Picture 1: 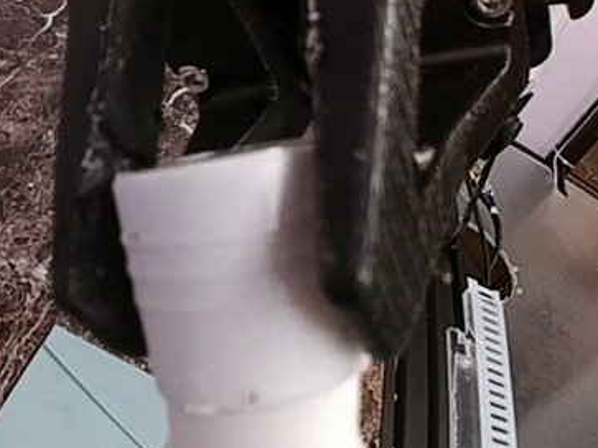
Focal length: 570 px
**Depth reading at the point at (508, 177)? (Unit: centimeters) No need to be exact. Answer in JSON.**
{"result_cm": 70}

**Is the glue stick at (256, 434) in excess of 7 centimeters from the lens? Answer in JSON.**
{"result": false}

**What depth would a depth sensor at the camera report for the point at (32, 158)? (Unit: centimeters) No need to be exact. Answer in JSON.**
{"result_cm": 39}

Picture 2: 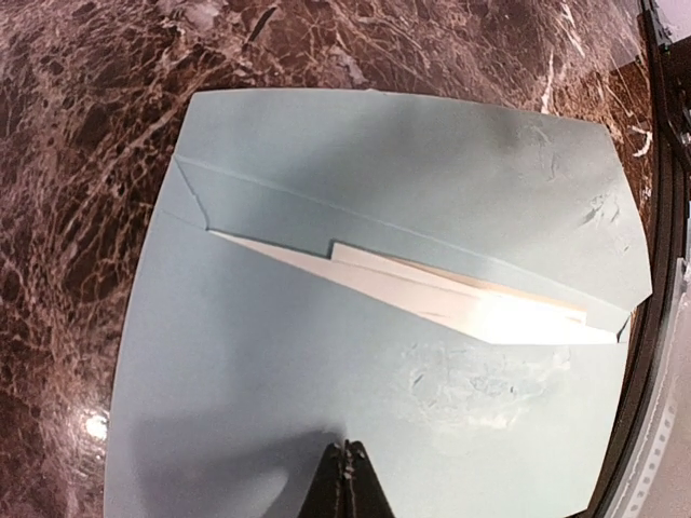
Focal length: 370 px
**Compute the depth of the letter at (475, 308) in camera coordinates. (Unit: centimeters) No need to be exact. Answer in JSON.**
{"result_cm": 11}

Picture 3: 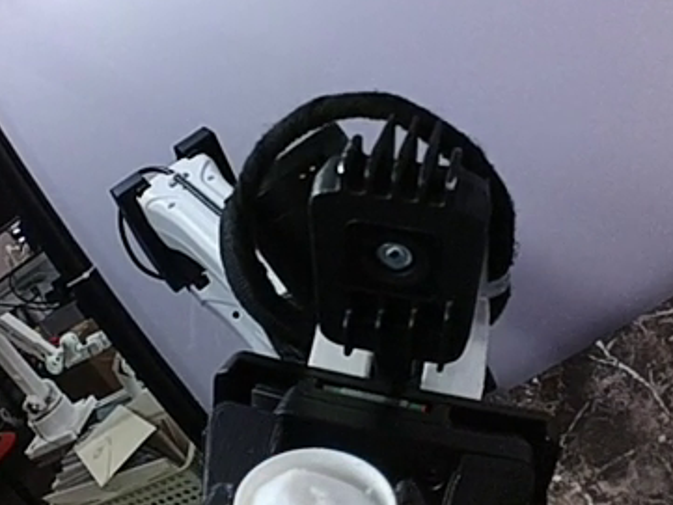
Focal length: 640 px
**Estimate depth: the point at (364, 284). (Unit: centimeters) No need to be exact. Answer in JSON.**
{"result_cm": 14}

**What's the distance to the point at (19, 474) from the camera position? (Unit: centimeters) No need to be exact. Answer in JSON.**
{"result_cm": 285}

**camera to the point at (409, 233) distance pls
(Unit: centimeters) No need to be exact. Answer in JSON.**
{"result_cm": 13}

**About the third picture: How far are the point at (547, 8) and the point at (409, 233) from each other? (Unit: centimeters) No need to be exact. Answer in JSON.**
{"result_cm": 57}

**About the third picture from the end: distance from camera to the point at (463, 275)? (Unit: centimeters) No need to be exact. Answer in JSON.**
{"result_cm": 51}

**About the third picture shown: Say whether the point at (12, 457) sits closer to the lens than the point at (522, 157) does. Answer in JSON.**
{"result": false}

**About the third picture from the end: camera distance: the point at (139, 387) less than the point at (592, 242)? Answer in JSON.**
{"result": true}

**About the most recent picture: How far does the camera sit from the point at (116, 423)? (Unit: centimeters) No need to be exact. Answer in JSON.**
{"result_cm": 89}

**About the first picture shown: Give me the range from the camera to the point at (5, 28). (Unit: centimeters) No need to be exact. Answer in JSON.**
{"result_cm": 48}

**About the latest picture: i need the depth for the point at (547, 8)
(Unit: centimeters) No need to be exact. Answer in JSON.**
{"result_cm": 60}

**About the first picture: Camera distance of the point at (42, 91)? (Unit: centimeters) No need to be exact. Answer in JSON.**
{"result_cm": 44}

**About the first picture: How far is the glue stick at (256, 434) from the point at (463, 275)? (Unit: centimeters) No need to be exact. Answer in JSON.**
{"result_cm": 49}

